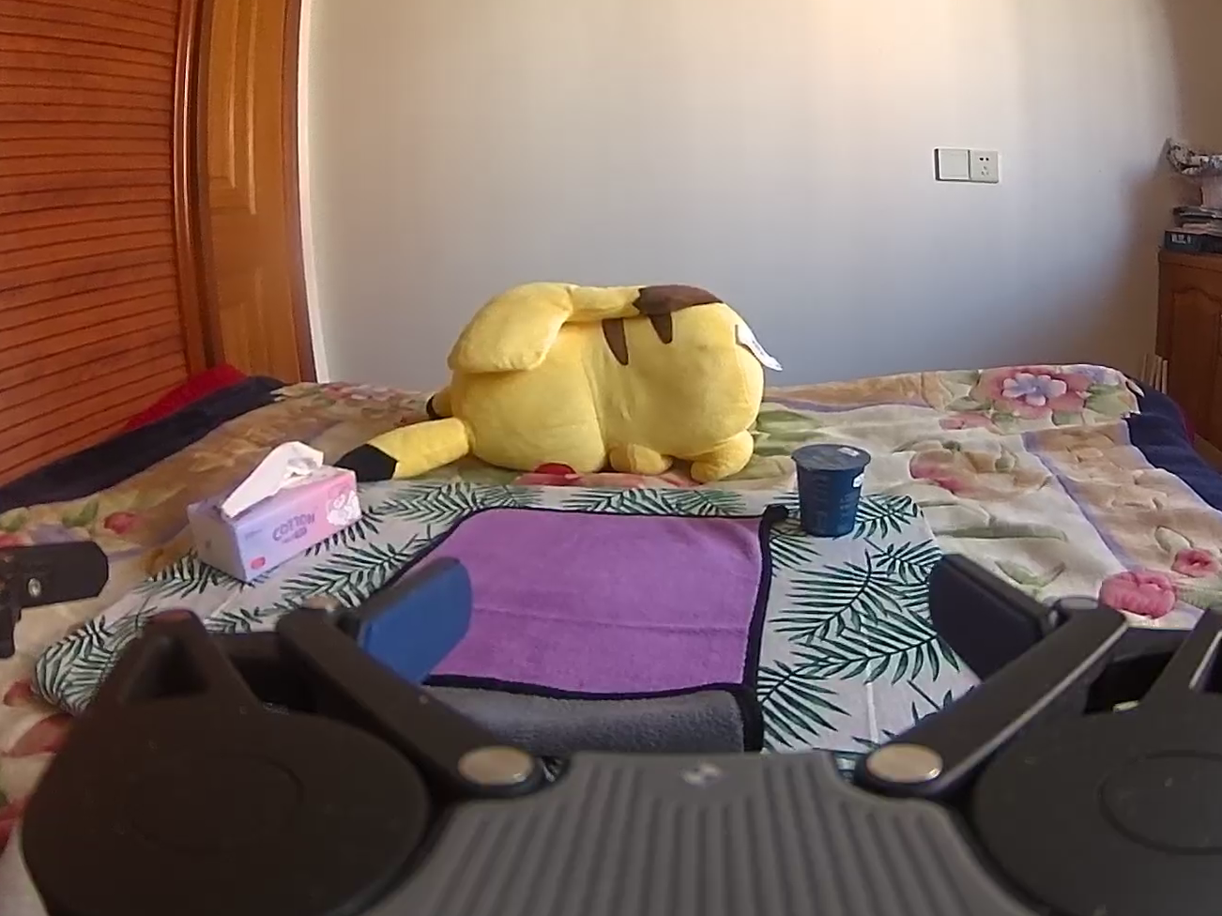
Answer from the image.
To end up at the dark blue cup, should the large yellow plush toy be nudged left or right?
right
Given the dark blue cup, is the tissue box at (296,518) left or right of it in the image?
left
vertically in the picture, does the tissue box at (296,518) go down or up to reach the large yellow plush toy?
up
